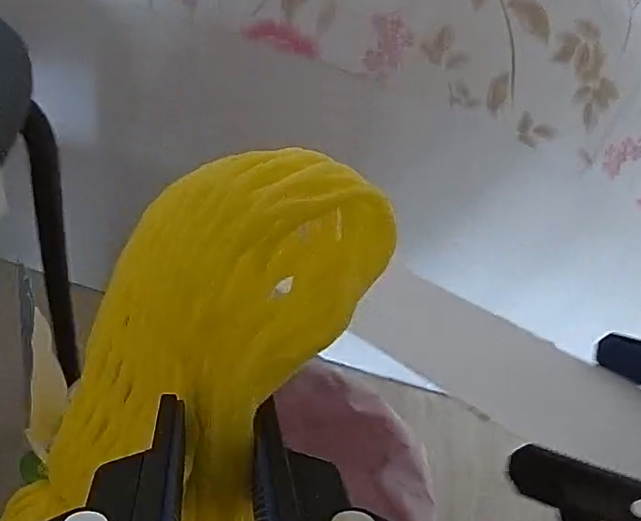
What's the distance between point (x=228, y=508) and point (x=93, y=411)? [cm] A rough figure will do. Straight line: 4 cm.
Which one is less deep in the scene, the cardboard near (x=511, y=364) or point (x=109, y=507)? That would be point (x=109, y=507).
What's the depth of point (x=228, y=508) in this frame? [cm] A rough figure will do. Point (x=228, y=508) sits about 11 cm away.
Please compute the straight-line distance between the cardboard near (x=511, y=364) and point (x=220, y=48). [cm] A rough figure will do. My estimate is 44 cm.
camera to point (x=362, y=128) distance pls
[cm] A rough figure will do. That's 58 cm.
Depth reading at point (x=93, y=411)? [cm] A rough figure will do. The camera is 12 cm from point (x=93, y=411).
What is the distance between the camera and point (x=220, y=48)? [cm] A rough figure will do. The camera is 53 cm from point (x=220, y=48).
